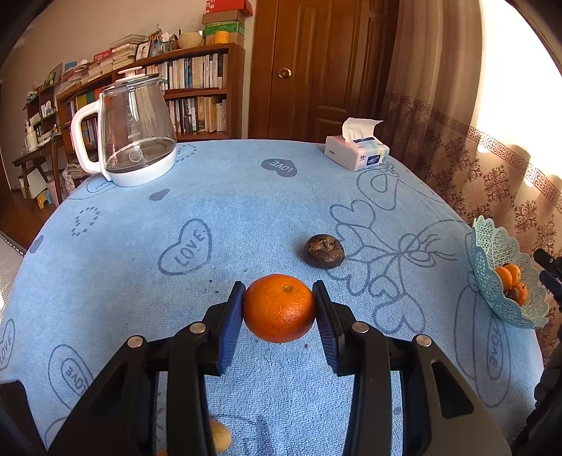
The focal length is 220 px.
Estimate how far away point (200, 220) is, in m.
0.26
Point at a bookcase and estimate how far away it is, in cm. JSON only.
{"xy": [229, 122], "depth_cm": 106.2}
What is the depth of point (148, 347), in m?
0.06
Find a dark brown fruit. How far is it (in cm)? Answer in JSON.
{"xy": [325, 252], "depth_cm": 21.0}
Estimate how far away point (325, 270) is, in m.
0.22
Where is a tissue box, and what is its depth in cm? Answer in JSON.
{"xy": [360, 154], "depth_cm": 38.3}
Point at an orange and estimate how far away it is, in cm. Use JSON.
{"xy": [278, 309], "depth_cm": 9.9}
